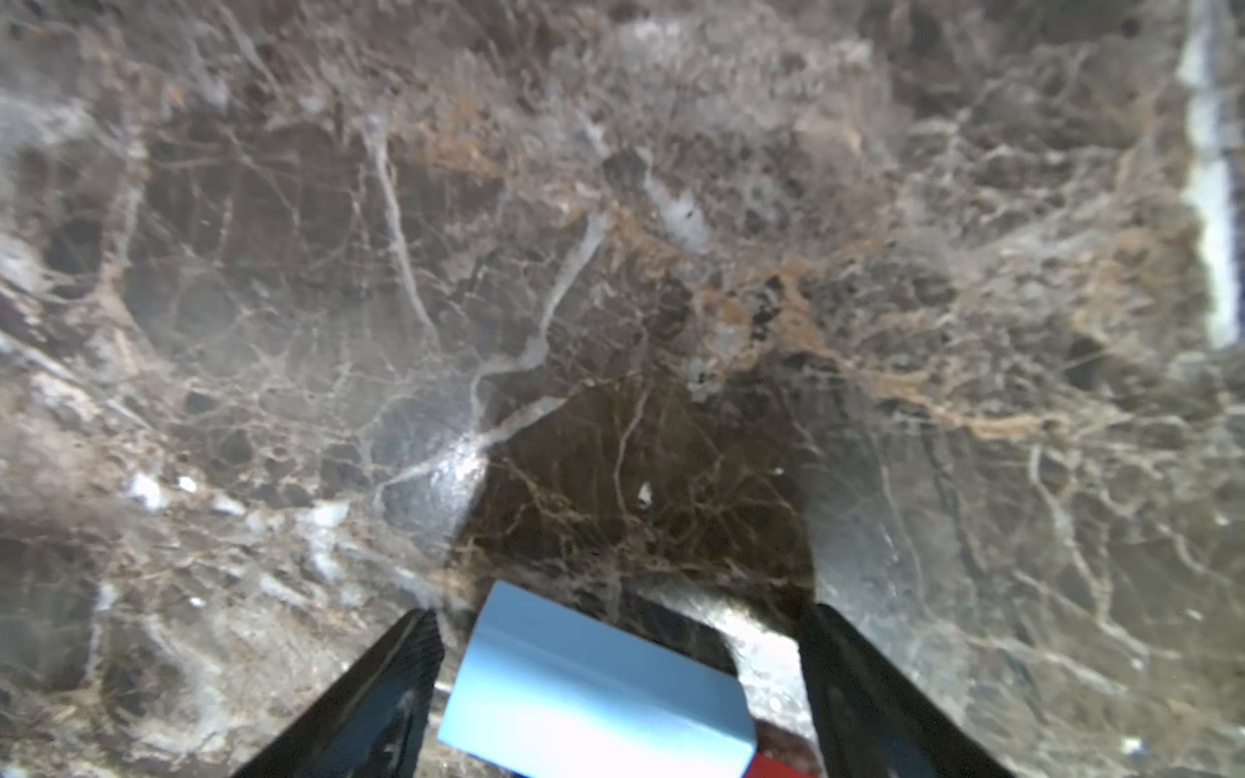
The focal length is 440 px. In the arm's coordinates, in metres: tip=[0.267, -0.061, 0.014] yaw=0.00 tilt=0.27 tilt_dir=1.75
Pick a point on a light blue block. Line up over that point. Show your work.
Light blue block: at (572, 701)
Going straight down, the gripper lands at: (612, 624)
Error right in the picture ~ -0.007 m
Error up in the picture ~ -0.005 m
Picture right, in the arm's axes = (cos(yaw), sin(yaw)) = (cos(0.00), sin(0.00)) = (1.000, 0.000)
Picture up, in the arm's axes = (-sin(yaw), cos(yaw)) = (0.000, 1.000)
Move = error right * picture right + error up * picture up = -0.007 * (1.000, 0.000) + (-0.005) * (0.000, 1.000) = (-0.007, -0.005) m
Target = tip + move = (0.267, -0.061) + (-0.007, -0.005) = (0.260, -0.066) m
Length of the move = sqrt((-0.007)**2 + (-0.005)**2) = 0.009 m
Already lined up (within 0.02 m)? 0.009 < 0.02, so yes
